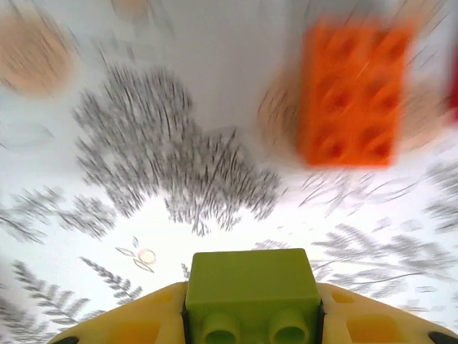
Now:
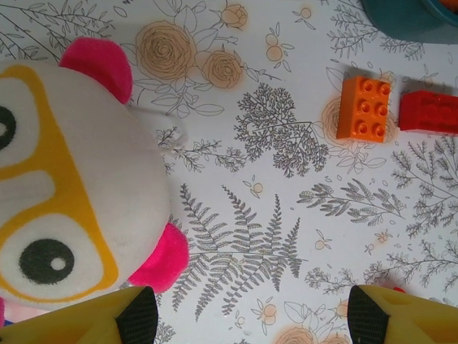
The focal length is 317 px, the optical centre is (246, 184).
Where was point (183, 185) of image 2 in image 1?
[16, 264]
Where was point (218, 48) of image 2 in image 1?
[2, 11]
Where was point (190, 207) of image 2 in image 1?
[39, 293]
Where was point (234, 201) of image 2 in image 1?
[109, 279]
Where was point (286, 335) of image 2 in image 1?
out of view
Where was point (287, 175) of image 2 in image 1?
[198, 232]
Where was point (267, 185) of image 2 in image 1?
[163, 251]
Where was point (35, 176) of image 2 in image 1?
out of view
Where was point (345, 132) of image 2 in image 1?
[303, 151]
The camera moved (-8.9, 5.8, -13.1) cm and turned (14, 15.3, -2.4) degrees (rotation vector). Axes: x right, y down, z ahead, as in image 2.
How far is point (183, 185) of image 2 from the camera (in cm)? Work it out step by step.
Match in image 1: (16, 264)
Lens distortion: small
Without the rotation = (16, 264) rotated by (-14, -15.3, 2.4) degrees = (-200, 380)
Shift in x = -200 - 183 = -383 px
Pixels from centre = -200 - 246 = -446 px
Depth = (focal length × move right - pixels from centre × move ahead) / shift = (317 × (-8.9) - (-446) × (-13.1)) / (-383) = (-2821.3 - 5842.6) / (-383) = -8663.9 / (-383) = 22.6 cm
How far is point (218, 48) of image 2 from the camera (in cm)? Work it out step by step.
Match in image 1: (2, 11)
Lens distortion: small
Without the rotation = (2, 11) rotated by (-14, -15.3, 2.4) degrees = (-119, 56)
Shift in x = -119 - 218 = -337 px
Pixels from centre = -119 - 246 = -365 px
Depth = (focal length × move right - pixels from centre × move ahead) / shift = (317 × (-8.9) - (-365) × (-13.1)) / (-337) = (-2821.3 - 4781.5) / (-337) = -7602.8 / (-337) = 22.6 cm
